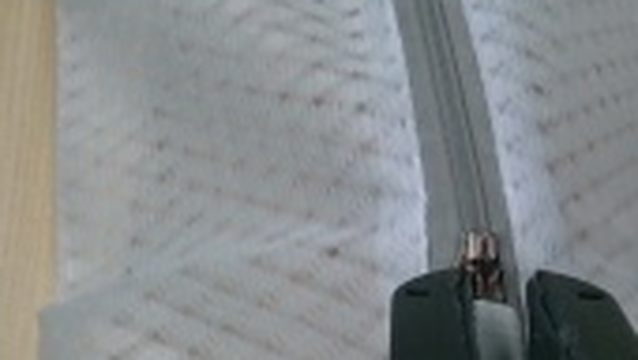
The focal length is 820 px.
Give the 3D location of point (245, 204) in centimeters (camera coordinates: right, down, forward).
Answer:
(-1.2, 0.5, 14.5)

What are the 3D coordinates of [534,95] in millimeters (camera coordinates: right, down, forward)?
(35, -14, 131)

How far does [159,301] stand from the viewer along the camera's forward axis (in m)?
0.14

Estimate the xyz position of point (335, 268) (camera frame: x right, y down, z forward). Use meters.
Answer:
(0.003, 0.014, 0.131)

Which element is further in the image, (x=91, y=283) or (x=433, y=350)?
(x=91, y=283)

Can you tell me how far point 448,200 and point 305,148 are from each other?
33 millimetres

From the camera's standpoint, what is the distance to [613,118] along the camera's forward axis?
0.488ft

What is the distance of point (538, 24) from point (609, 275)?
0.05 meters

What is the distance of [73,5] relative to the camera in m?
0.19

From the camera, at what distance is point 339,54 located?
15.1 cm

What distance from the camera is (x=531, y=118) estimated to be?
0.13m

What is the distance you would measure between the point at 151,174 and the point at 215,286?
0.03 metres

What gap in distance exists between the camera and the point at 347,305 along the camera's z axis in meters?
0.13

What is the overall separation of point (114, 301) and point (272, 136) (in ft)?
0.13

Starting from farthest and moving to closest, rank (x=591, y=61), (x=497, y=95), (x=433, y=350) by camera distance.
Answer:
1. (x=591, y=61)
2. (x=497, y=95)
3. (x=433, y=350)

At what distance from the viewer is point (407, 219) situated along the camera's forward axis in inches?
4.97

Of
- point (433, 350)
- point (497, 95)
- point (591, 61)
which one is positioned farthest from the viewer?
point (591, 61)

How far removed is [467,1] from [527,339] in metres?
0.07

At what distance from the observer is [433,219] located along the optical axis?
0.12m

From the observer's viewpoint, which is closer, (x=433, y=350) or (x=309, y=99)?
(x=433, y=350)

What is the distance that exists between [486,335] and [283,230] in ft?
0.17

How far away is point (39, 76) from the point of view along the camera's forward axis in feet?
0.71

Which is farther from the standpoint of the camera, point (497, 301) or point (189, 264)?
point (189, 264)
